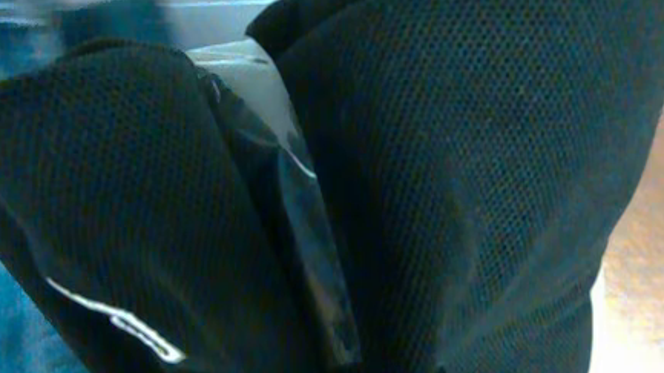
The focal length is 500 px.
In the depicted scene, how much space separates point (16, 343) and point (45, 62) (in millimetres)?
116

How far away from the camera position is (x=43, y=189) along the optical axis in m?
0.07

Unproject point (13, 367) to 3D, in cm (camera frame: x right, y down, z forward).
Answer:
(-13.3, 7.5, 20.1)

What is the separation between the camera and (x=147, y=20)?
0.21 m

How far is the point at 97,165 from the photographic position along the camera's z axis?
0.07 m

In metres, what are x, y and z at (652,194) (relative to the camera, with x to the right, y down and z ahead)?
(0.211, 0.005, 0.327)

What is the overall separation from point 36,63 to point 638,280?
356 millimetres

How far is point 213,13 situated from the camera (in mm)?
222

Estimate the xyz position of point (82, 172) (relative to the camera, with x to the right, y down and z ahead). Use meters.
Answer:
(-0.036, -0.002, 0.071)

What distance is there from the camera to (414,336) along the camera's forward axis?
0.07 metres

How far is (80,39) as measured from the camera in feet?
0.62

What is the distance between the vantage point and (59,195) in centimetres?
7.1

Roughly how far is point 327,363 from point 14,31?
0.18m

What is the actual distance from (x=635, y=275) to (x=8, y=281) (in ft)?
1.17

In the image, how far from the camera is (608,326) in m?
0.32

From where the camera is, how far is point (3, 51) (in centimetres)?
18.4
